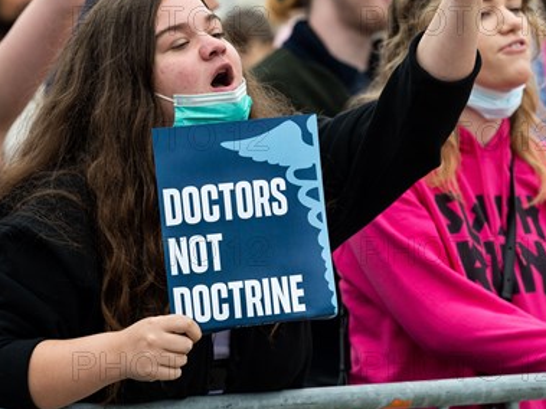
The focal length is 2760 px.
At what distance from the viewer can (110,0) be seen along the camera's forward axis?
20.5 ft

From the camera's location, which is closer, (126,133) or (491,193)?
(126,133)

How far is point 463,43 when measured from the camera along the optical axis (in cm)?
559

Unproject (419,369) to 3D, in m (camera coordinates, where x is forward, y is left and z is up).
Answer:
(6.94, -0.37, -0.41)

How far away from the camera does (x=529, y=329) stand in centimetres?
654

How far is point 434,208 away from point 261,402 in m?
1.26

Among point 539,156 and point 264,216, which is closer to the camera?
point 264,216

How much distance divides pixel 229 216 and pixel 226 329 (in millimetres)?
238

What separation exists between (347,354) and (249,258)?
4.72 ft

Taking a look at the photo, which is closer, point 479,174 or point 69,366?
point 69,366

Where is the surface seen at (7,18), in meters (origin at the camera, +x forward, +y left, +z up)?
(13.58, 1.31, 0.92)

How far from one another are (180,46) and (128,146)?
0.26m

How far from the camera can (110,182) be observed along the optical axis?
19.2ft

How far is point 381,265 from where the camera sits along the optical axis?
685 cm

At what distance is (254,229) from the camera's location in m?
5.55

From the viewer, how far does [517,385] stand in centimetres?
627

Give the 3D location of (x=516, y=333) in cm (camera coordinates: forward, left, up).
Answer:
(653, -58, -30)

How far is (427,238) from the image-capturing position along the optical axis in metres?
6.81

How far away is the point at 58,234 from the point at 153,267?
0.25 meters

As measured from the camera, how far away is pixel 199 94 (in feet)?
19.5

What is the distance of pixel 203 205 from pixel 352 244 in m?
1.61
